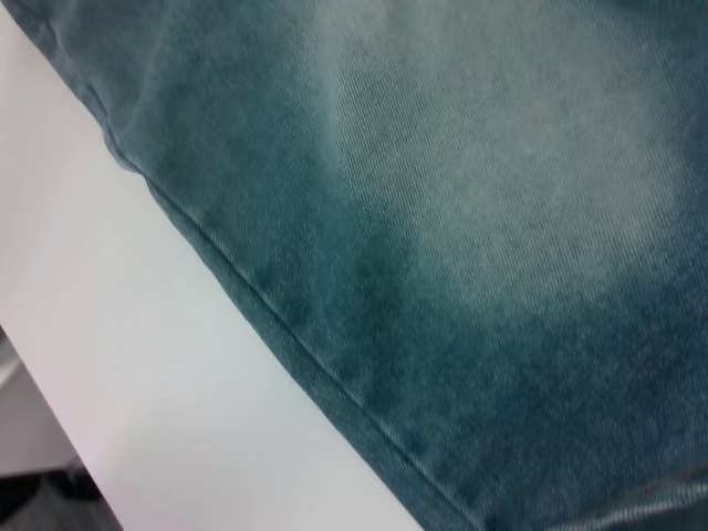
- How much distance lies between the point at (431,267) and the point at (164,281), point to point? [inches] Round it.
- 5 in.
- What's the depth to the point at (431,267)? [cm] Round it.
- 23 cm.
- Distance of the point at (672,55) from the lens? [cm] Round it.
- 20 cm.
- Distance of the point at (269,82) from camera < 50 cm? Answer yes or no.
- Yes.
